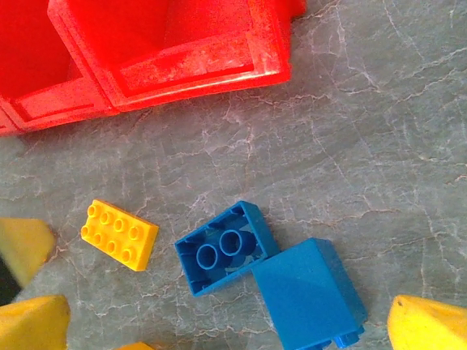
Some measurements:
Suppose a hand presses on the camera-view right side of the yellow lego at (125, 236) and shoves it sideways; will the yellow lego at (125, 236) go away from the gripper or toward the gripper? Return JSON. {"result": "away from the gripper"}
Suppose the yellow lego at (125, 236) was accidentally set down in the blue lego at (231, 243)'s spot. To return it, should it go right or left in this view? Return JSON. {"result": "left"}
